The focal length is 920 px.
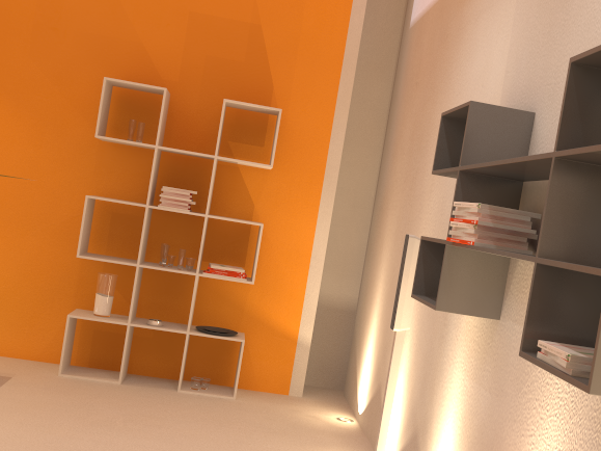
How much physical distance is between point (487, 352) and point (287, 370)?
3.36 m

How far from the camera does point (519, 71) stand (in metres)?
3.71

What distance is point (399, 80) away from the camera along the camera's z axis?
683 centimetres

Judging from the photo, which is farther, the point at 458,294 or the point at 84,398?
the point at 84,398

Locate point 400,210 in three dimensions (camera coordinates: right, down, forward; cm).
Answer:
(64, -10, 591)

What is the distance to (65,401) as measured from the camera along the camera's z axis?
5.55m

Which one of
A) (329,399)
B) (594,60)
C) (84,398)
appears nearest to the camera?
(594,60)

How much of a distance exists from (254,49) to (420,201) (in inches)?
79.8

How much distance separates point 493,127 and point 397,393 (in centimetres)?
213

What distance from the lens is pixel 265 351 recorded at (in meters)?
6.70

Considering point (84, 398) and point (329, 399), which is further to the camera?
point (329, 399)

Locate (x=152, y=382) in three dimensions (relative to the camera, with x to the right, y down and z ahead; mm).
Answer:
(-1027, 1094, 6445)

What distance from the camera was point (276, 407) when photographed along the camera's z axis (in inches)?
246

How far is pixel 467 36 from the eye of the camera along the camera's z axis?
15.6 ft

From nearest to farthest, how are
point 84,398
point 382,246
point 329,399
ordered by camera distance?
point 84,398 → point 382,246 → point 329,399

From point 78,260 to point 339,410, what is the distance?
212 centimetres

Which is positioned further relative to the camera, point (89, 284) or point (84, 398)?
point (89, 284)

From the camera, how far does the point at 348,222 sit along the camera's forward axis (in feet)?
23.7

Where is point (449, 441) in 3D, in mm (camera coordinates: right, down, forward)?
(631, 910, 3829)

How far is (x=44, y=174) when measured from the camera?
6564mm

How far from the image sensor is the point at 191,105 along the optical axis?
261 inches

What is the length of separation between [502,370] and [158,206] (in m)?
3.45

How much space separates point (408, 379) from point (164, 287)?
2403mm
